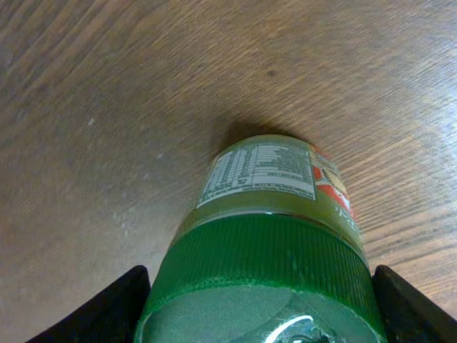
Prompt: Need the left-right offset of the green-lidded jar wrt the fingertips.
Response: right: 0.2 cm

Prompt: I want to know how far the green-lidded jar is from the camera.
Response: 6.4 cm

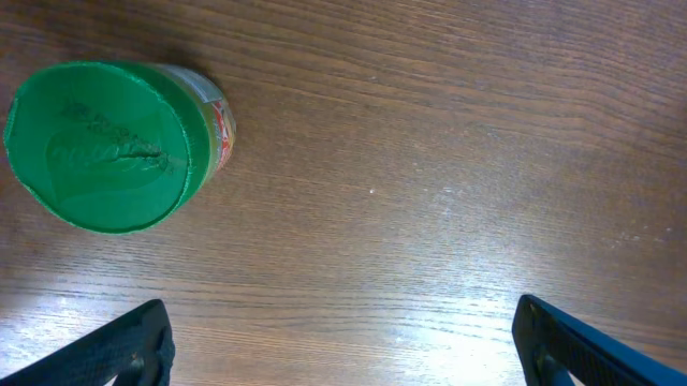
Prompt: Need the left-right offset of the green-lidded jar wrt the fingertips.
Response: left: 8.2 cm

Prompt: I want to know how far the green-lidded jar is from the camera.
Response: 12.7 cm

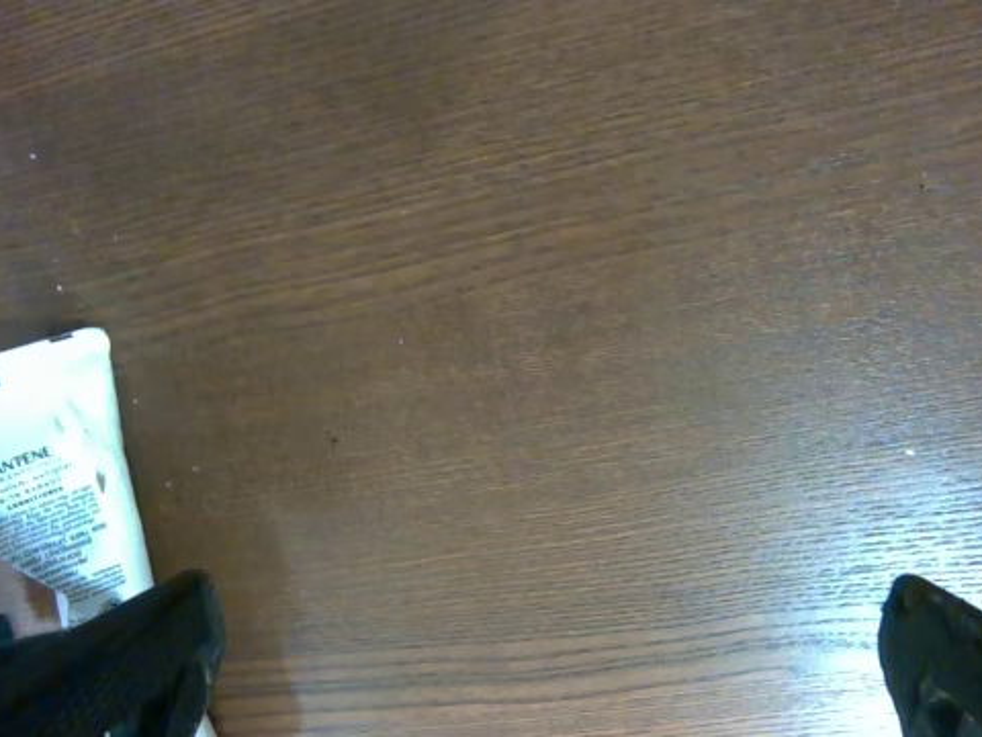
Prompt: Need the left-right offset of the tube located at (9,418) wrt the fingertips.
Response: left: 19.5 cm

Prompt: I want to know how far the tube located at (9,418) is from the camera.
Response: 23.8 cm

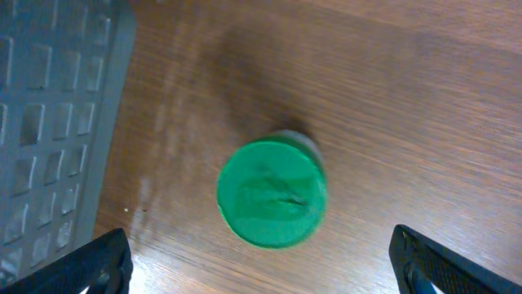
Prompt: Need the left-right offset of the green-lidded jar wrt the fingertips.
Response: right: 0.7 cm

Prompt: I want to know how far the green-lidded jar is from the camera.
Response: 15.4 cm

